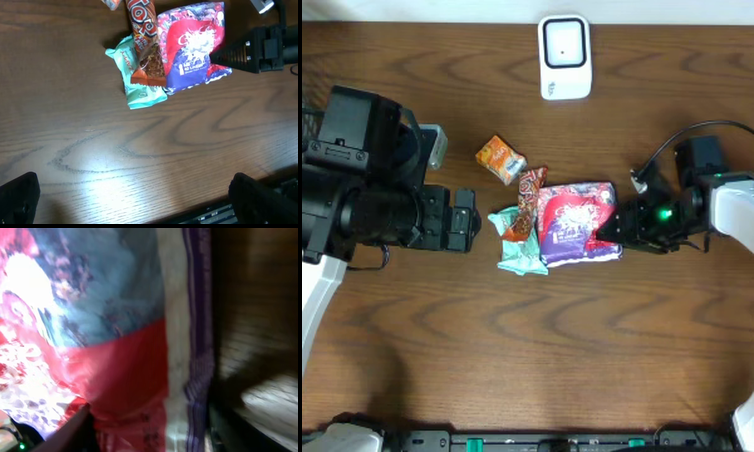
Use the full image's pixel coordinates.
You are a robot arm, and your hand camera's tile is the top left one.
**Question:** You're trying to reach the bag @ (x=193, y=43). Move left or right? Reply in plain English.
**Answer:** Right, I think.

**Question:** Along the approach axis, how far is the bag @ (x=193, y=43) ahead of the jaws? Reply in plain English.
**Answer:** 25.3 cm more.

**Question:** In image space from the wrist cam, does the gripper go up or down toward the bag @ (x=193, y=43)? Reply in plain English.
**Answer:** Up, as the camera sees it.

